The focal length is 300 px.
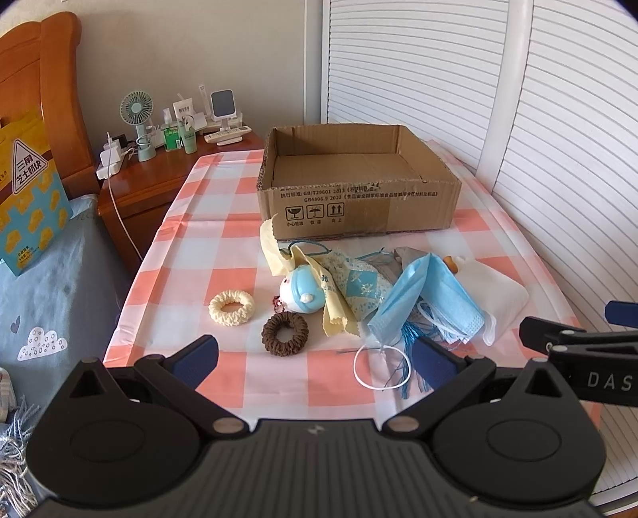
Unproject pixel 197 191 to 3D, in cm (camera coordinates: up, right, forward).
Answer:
(13.1, -20.2, 46.5)

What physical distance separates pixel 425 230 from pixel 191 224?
33.2 centimetres

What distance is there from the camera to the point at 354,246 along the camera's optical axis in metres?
0.370

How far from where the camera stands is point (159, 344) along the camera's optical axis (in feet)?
0.880

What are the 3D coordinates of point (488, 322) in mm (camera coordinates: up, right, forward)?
(-53, 167, 251)

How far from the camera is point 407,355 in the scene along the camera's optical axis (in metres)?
0.259

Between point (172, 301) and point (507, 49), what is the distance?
661 millimetres

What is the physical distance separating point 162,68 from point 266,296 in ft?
3.033

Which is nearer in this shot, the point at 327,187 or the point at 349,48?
the point at 327,187

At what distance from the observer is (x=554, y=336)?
116mm

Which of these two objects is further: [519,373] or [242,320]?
[242,320]

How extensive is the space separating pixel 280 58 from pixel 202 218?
84.7cm

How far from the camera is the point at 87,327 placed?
0.416m

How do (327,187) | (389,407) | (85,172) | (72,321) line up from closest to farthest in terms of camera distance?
(389,407)
(327,187)
(72,321)
(85,172)

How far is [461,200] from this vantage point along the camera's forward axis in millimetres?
451

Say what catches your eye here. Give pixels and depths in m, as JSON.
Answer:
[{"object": "patterned pouch", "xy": [359, 290], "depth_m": 0.283}, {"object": "checked cloth", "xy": [279, 374], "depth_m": 0.250}, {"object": "small blue-and-white toy", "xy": [302, 294], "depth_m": 0.271}, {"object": "fan", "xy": [137, 109], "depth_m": 0.637}, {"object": "cream scrunchie", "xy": [231, 308], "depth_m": 0.301}, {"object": "brown scrunchie", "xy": [285, 332], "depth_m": 0.280}]

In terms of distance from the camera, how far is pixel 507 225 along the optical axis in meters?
0.403

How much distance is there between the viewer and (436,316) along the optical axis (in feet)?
0.878
